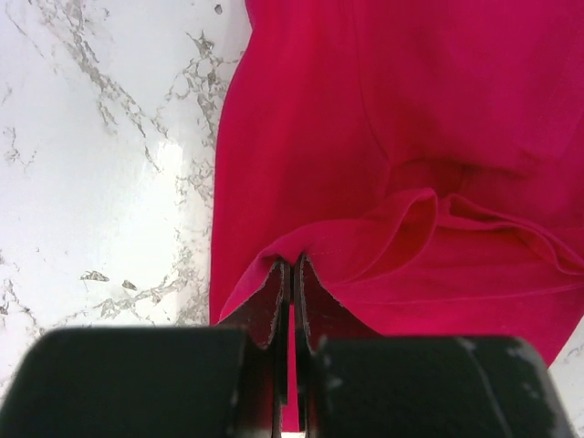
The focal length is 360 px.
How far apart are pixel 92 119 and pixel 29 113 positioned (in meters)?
0.032

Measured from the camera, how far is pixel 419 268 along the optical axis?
8.41 inches

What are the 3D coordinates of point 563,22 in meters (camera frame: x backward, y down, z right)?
(-0.192, -0.107, 0.144)

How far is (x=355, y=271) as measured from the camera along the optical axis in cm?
16.8

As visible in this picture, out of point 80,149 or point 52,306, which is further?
point 52,306

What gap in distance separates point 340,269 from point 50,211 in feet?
0.557

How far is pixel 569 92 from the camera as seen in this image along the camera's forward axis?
0.200 metres

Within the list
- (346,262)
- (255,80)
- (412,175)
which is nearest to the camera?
(346,262)

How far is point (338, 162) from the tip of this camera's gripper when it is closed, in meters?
0.080

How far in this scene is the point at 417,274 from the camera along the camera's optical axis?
0.700 ft

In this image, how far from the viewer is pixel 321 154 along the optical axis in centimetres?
20.3

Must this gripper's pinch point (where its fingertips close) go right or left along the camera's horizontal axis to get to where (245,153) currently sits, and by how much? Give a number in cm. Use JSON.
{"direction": "left", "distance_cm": 2.6}

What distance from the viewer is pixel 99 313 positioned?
22.5 cm

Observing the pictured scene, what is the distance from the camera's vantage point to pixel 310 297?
0.098 meters

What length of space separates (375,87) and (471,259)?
11.9cm

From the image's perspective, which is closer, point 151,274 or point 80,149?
point 80,149

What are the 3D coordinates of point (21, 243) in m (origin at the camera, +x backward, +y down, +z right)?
(-0.208, 0.013, -0.162)

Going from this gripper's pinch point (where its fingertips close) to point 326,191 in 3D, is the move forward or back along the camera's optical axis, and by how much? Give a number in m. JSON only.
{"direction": "forward", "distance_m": 0.058}

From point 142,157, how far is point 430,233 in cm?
16.7

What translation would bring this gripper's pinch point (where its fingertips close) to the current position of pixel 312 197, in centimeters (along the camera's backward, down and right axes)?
(-5.8, -3.2, 1.1)

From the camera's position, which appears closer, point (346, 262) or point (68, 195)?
point (346, 262)

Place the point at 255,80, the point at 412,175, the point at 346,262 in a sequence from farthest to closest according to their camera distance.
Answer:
the point at 412,175, the point at 255,80, the point at 346,262

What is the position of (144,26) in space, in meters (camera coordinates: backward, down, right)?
(-0.184, -0.101, -0.079)

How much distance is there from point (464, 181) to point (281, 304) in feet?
0.548

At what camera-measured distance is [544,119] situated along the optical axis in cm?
20.2

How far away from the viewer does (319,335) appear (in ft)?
0.240

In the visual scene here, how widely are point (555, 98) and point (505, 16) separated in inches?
2.12
